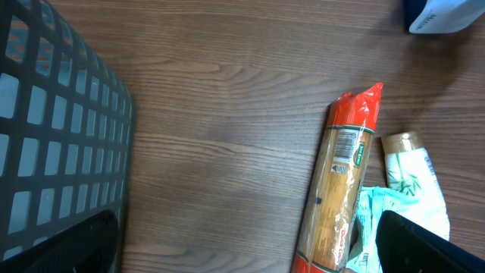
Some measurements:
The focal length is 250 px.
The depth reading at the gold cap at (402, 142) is 34 centimetres.
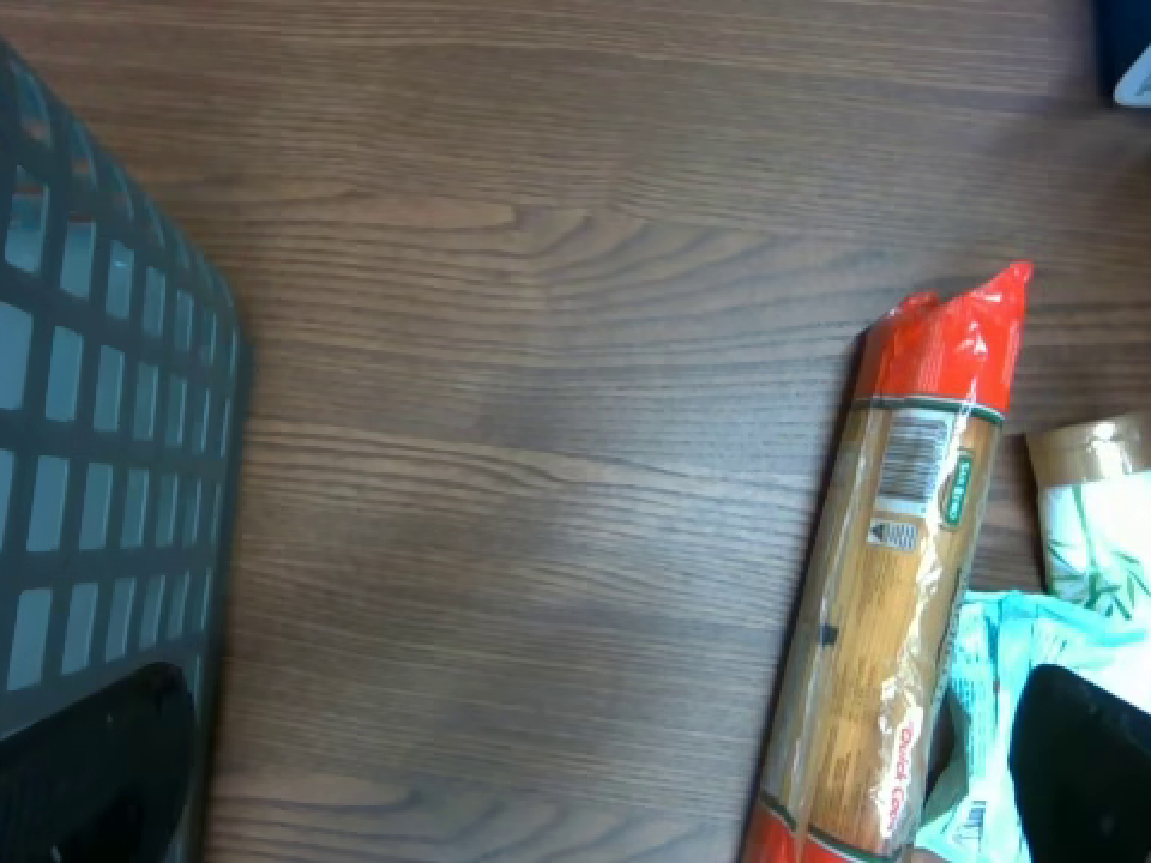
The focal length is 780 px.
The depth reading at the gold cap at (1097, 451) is 34 centimetres.
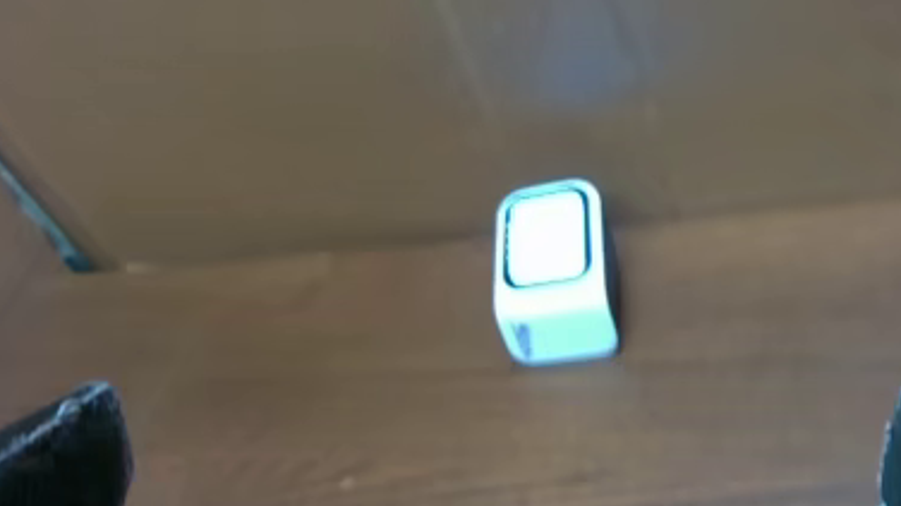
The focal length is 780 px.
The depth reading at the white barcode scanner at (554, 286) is 60 centimetres.
